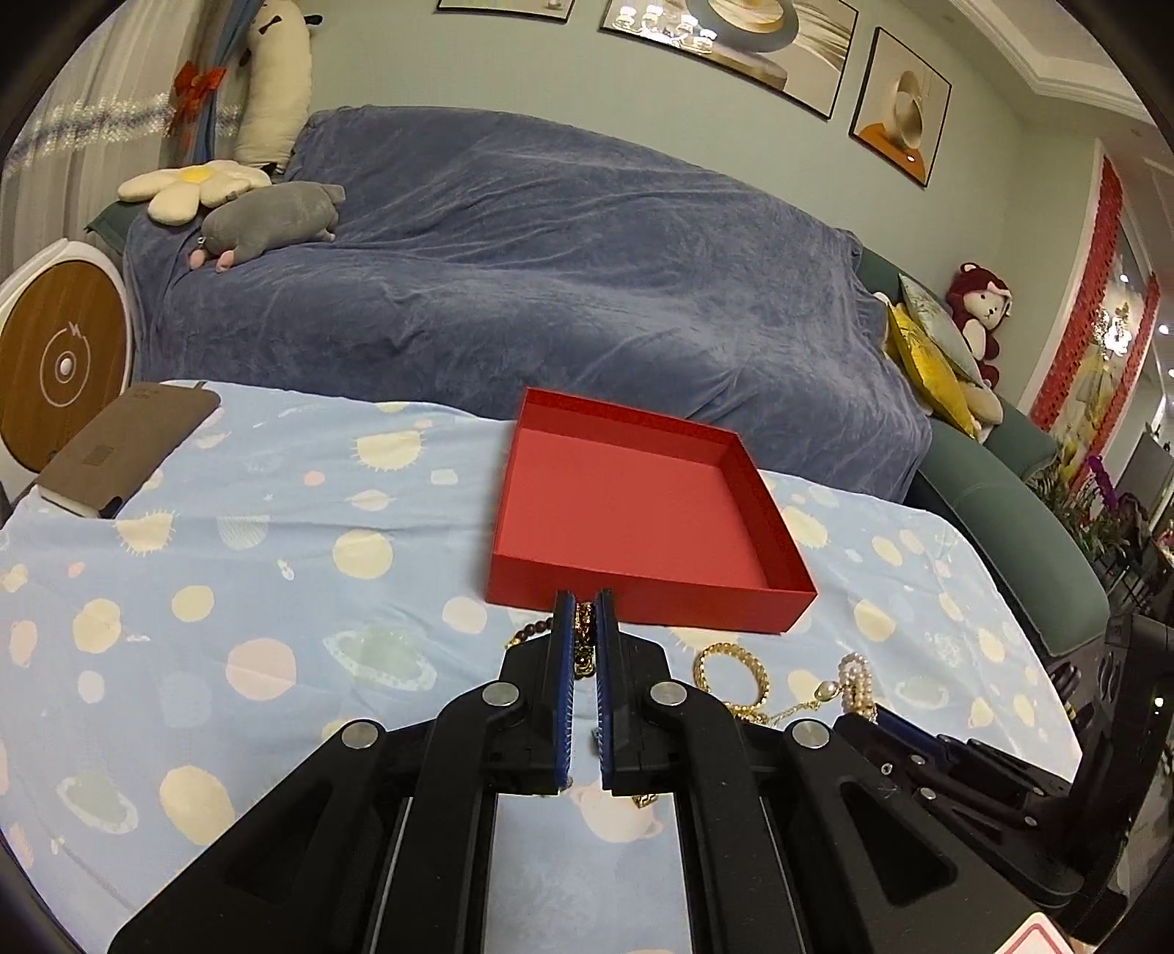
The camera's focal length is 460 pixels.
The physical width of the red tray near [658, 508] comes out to 25 cm.
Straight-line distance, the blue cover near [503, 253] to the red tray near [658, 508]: 94 cm.
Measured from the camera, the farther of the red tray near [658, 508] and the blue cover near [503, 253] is the blue cover.
